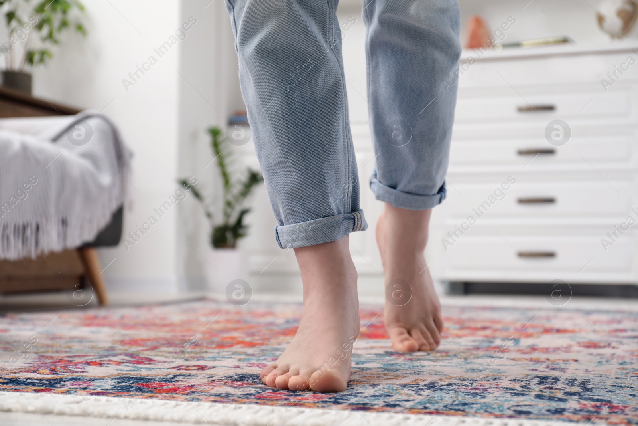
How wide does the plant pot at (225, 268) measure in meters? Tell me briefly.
The plant pot at (225, 268): about 0.15 m.
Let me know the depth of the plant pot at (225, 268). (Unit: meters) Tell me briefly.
2.87 m from the camera.
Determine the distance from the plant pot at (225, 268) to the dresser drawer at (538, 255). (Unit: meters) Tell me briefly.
1.00 m or so.
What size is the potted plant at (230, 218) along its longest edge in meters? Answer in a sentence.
I make the potted plant at (230, 218) about 0.53 m.
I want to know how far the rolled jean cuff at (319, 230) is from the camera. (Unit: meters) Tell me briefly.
Roughly 1.16 m from the viewpoint.
